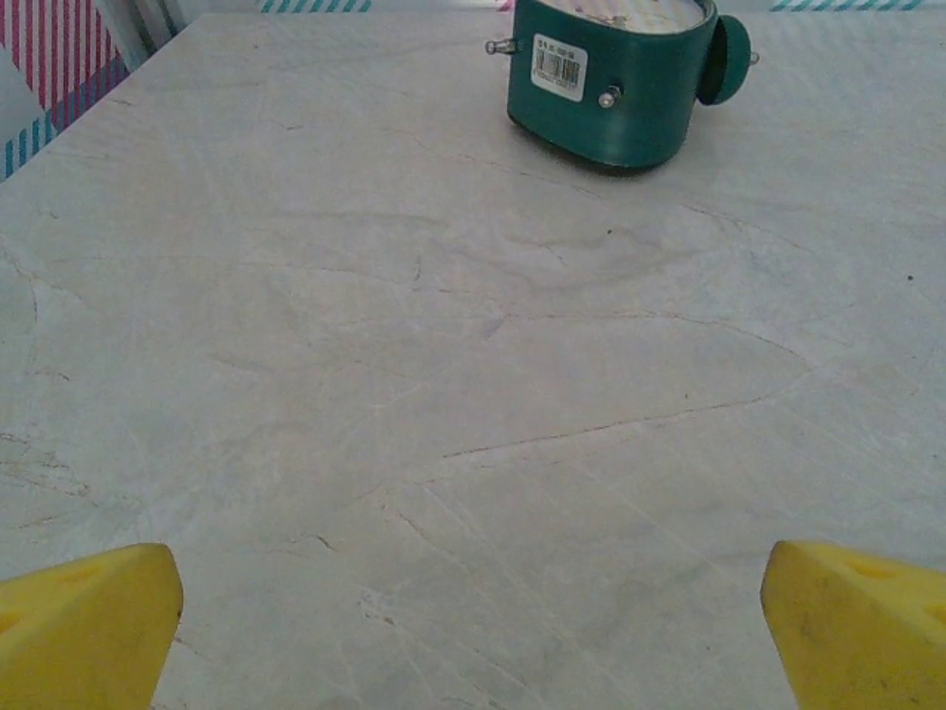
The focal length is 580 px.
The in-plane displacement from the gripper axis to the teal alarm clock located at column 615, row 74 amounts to 5.8 cm to the right and 7.3 cm up.
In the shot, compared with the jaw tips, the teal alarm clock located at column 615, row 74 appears higher.
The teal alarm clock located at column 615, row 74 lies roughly 20.2 cm from the fingertips.
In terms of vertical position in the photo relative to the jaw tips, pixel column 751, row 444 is further up.
